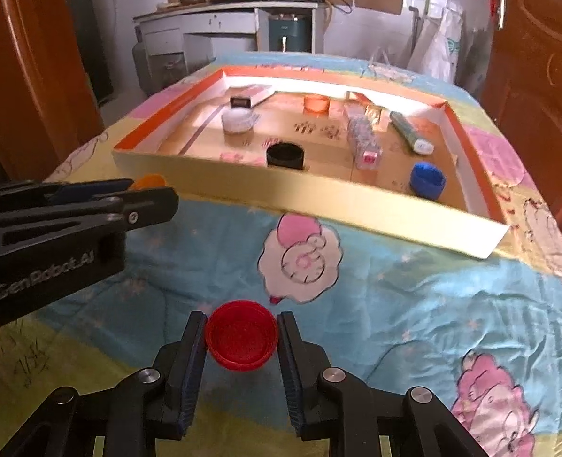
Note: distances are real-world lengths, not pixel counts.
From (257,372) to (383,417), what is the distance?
0.233 feet

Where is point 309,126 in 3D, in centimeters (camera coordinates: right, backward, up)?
(2.9, -26.9, 9.8)

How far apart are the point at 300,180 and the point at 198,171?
0.070 meters

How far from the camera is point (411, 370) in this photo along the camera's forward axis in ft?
0.396

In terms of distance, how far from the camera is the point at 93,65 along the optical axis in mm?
1933

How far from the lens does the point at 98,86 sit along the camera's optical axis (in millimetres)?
2089

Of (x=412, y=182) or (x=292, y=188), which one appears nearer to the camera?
(x=292, y=188)

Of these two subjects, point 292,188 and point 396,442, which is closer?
point 396,442

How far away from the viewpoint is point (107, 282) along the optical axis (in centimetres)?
15.3

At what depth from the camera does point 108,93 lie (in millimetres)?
2229

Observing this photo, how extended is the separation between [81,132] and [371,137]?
0.315 metres

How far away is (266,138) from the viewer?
0.837ft

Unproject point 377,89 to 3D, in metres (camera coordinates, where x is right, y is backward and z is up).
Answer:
(0.123, -0.317, 0.172)

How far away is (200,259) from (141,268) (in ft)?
0.124

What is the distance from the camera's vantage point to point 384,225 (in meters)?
0.178

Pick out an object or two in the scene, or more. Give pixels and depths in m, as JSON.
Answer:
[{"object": "tray", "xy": [311, 193], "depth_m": 0.179}, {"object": "red bottle cap", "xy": [242, 337], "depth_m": 0.113}]

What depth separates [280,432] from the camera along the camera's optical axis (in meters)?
0.102

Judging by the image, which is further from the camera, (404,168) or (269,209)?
(404,168)
